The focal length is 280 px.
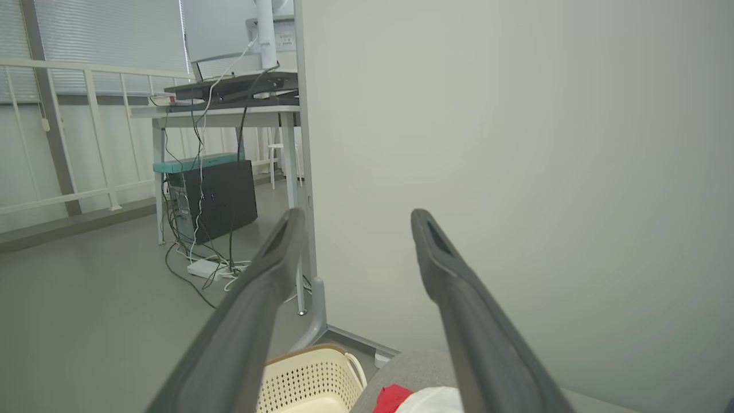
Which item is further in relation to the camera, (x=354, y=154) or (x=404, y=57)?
(x=354, y=154)

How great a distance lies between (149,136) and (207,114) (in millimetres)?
1612

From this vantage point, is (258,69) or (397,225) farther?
(258,69)

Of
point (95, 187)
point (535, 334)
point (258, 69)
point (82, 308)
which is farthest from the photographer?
point (95, 187)

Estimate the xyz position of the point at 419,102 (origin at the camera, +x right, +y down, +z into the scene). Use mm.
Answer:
(119, -214, 613)

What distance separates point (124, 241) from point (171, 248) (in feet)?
1.386

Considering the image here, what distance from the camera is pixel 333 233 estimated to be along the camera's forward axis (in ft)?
2.681

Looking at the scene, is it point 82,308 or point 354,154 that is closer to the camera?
point 354,154

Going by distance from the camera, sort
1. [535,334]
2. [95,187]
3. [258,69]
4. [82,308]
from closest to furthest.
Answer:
[535,334]
[258,69]
[82,308]
[95,187]

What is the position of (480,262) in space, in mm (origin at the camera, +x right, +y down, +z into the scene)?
(258, 139, 628)

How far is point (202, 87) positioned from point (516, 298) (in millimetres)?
1230

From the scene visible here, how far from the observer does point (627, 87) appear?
17.46 inches

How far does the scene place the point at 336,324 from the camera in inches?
35.48

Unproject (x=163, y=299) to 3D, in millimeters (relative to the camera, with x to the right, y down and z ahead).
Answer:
(-877, 432, 1202)

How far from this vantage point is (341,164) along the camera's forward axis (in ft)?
2.456

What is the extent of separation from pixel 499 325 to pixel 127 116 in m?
2.766

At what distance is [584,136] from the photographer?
487 mm

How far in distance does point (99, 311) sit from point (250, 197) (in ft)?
3.099

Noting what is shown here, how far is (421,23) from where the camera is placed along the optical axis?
57.0 cm

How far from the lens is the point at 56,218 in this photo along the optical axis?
1841 mm

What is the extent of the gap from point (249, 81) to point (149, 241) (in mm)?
1440

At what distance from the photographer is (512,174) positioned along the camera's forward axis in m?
0.557

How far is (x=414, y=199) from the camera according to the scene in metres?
0.670
